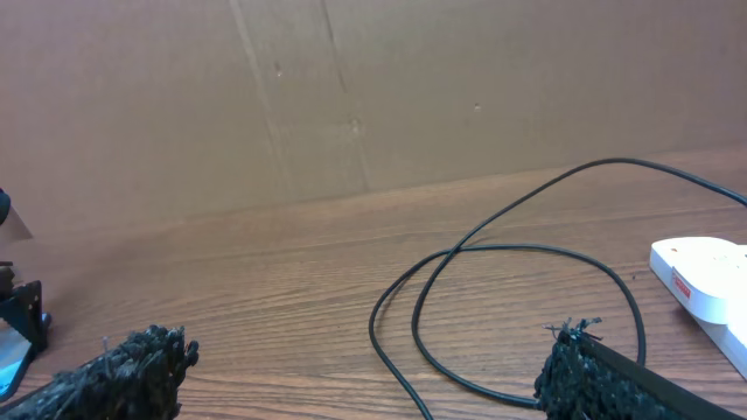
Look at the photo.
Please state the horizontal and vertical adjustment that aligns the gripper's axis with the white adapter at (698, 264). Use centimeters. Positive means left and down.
(-25.4, 8.9)

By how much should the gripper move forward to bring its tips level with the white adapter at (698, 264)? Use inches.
7.0

